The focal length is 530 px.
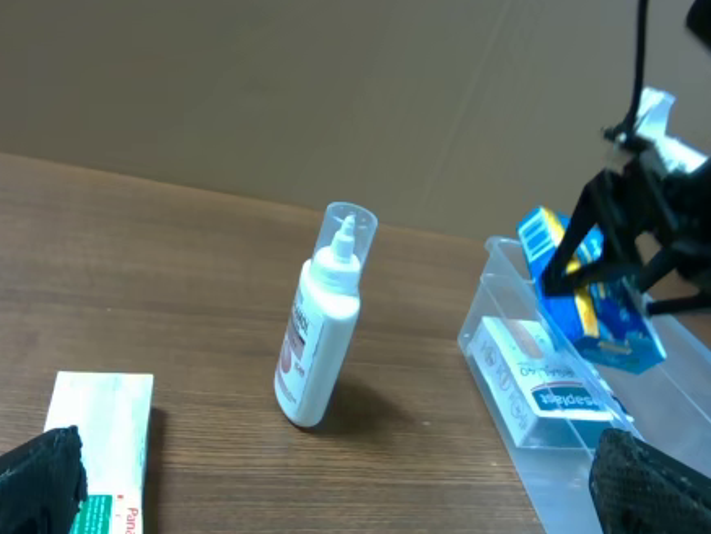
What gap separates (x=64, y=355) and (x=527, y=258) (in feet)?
1.077

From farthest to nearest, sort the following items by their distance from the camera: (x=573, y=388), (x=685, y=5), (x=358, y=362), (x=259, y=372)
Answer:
(x=685, y=5), (x=358, y=362), (x=259, y=372), (x=573, y=388)

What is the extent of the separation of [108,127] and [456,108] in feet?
1.212

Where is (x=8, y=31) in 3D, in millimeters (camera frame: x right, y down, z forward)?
(-319, -216, 473)

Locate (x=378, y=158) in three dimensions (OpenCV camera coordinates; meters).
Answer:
(0.025, -0.123, 0.602)

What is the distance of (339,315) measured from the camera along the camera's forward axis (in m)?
0.288

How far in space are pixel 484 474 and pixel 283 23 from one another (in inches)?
17.07

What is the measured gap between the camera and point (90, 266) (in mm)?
410

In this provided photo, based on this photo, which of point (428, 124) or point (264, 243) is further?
point (428, 124)

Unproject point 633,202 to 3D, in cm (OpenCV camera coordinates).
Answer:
(16.3, -3.8, 31.3)

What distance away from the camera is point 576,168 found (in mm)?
651

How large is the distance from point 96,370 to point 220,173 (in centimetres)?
30.8

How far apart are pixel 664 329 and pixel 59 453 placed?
424 mm

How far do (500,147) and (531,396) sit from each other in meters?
0.360

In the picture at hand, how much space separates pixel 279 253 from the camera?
1.692ft

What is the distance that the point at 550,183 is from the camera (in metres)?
0.657

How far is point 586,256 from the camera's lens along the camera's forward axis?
14.11 inches

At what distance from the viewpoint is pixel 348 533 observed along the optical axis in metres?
0.278

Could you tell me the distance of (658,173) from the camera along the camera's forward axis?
30.8 centimetres

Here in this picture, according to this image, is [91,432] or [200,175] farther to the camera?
[200,175]

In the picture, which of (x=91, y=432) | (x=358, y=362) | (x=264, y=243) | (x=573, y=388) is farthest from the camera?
(x=264, y=243)

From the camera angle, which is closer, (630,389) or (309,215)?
(630,389)

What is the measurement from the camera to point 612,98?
609mm
